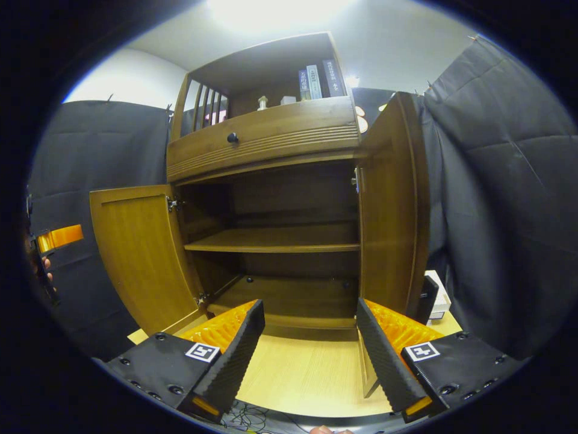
Input: please estimate depth for pixel 342,323
Round it.
Output: ~44 cm
Input: Which one is deeper in the image, pixel 158,243 or pixel 214,98?
Output: Pixel 214,98
Input: Could you estimate how much farther pixel 466,248 is from the camera than pixel 419,144? Round it.
Output: ~54 cm
Input: Of pixel 438,311 and pixel 397,150, which sits deeper in the scene?
Output: Pixel 438,311
Input: Kindly provide the distance between pixel 397,150 and pixel 419,144. Round it.
Output: ~3 cm
